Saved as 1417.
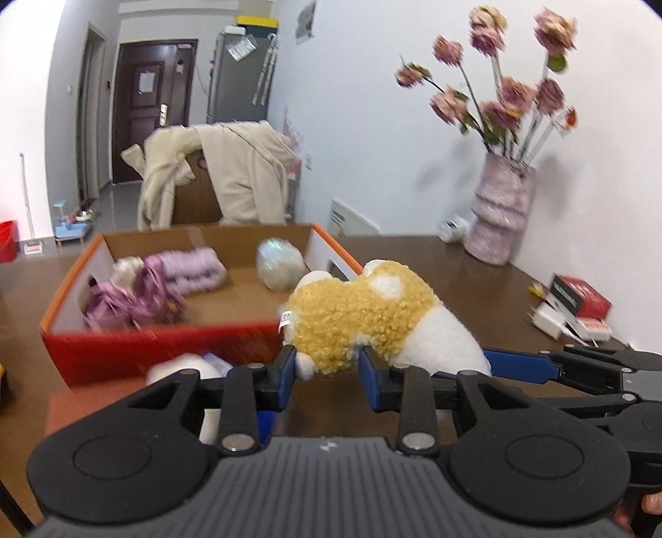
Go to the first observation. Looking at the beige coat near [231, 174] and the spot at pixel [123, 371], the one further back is the beige coat near [231, 174].
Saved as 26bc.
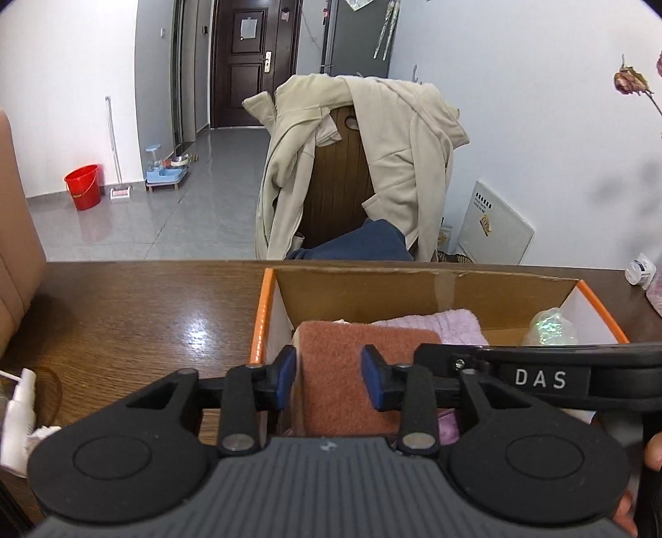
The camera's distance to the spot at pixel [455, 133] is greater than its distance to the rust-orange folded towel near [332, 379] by 57.2 cm.
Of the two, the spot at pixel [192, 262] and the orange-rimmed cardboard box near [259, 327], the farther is the spot at pixel [192, 262].
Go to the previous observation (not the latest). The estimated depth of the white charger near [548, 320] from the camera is 39.2 cm.
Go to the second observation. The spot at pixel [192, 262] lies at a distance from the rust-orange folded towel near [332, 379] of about 24.5 cm.
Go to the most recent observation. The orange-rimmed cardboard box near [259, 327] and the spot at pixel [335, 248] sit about 56.7 cm from each other.
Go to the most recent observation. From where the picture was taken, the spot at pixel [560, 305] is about 27.6 cm away.
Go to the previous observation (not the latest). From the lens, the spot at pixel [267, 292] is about 39.7 cm away.
